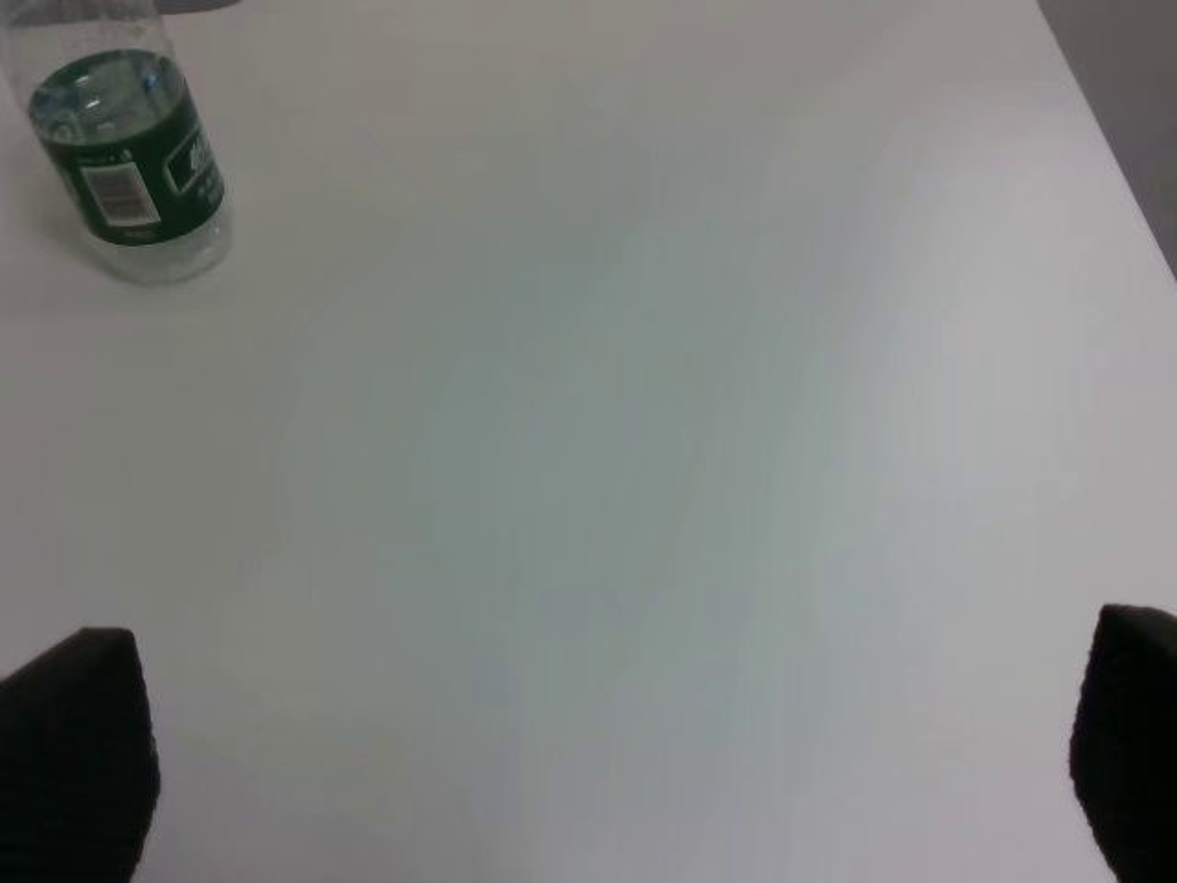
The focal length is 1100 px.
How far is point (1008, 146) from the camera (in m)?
0.490
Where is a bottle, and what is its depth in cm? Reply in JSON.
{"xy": [124, 166], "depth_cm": 40.3}
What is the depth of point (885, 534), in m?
0.369
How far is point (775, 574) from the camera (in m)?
0.360
